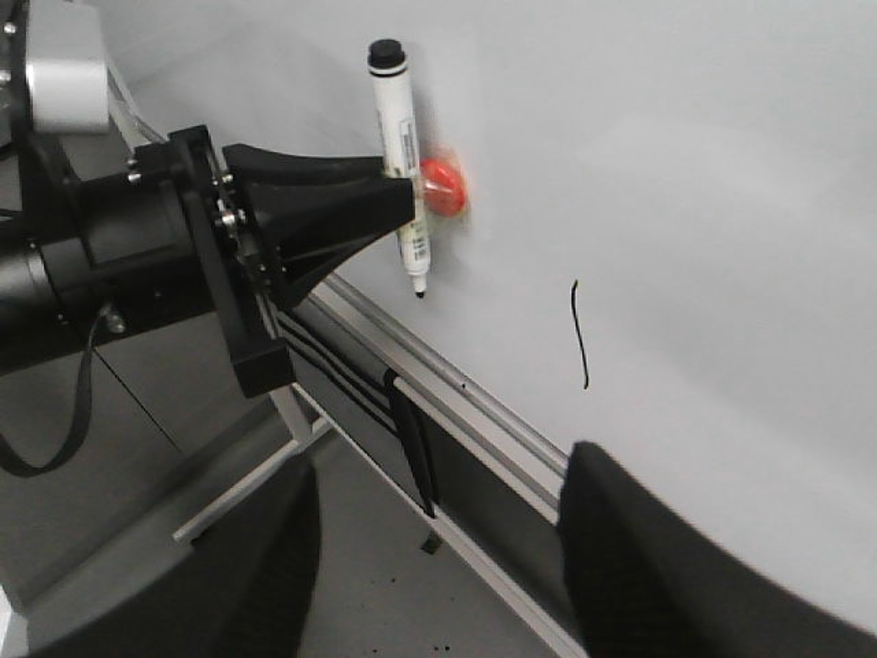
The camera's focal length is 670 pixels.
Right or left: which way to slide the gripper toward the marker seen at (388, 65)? left
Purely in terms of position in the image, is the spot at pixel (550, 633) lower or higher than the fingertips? lower
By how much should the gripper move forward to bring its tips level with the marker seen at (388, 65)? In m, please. 0.167m
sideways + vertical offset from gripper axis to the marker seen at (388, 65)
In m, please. 0.019m to the left; 0.070m up
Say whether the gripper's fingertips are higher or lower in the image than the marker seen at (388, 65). lower
